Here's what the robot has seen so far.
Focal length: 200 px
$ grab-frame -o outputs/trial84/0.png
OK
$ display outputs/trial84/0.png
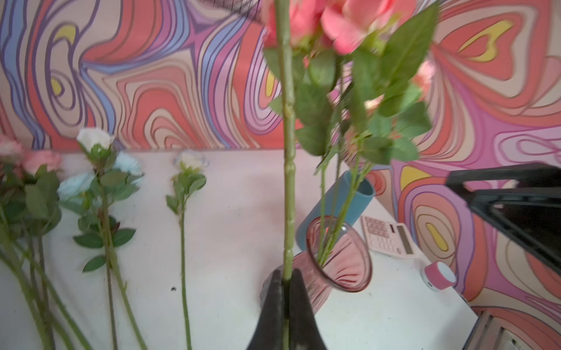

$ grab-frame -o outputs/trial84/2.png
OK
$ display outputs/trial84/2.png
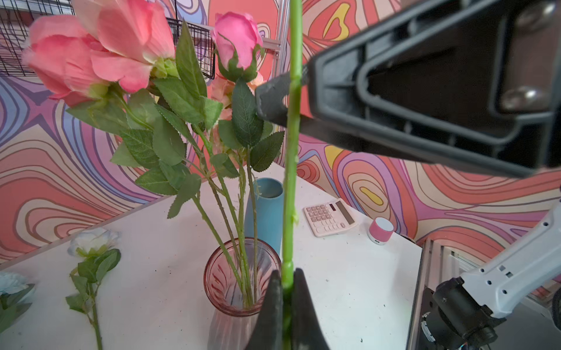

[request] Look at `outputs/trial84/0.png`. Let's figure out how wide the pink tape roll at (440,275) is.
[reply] Around 0.080 metres
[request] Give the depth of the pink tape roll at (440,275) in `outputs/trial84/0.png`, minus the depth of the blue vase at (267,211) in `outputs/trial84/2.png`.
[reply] 0.157 metres
